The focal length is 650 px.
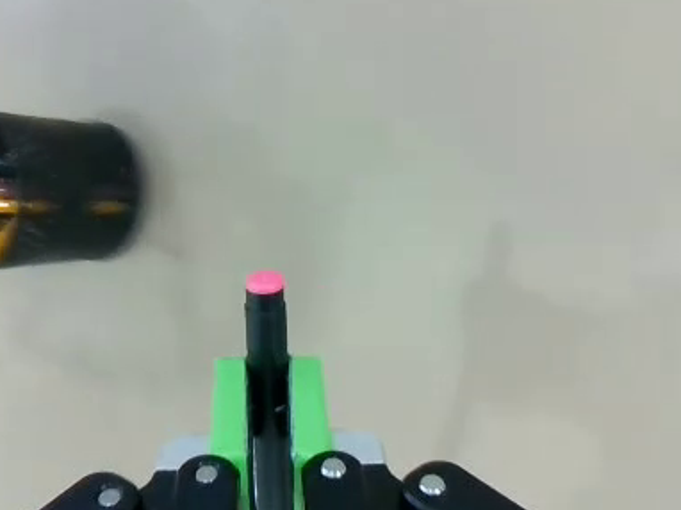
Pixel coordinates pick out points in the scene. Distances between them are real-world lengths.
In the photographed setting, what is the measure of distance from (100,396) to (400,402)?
187 mm

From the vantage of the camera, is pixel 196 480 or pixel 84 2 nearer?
pixel 196 480

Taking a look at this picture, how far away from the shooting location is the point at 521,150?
27.4 centimetres

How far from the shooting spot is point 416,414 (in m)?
0.302

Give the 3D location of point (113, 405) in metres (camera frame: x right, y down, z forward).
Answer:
(-0.135, 0.093, 0.368)

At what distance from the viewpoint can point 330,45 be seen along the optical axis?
29.9cm

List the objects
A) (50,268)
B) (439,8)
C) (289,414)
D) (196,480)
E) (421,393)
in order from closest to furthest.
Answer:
(196,480) < (289,414) < (439,8) < (421,393) < (50,268)

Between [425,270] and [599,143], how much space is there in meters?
0.097

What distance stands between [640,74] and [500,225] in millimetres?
92

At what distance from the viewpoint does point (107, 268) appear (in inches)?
14.21

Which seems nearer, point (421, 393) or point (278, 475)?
point (278, 475)

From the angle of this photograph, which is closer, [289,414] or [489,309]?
[289,414]

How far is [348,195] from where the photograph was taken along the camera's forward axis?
0.305 meters

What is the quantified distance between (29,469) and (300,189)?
0.934ft

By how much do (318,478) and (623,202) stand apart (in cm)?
20.7

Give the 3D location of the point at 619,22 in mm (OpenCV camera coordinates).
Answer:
(123, -98, 252)

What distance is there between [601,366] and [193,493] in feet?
0.720

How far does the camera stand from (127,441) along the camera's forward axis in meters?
0.367

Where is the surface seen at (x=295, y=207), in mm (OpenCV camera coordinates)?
(-22, -23, 315)

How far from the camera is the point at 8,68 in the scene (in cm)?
37.9

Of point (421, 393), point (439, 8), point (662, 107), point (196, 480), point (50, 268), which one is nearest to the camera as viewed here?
point (196, 480)

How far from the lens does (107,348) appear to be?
366mm

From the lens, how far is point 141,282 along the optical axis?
0.352 m
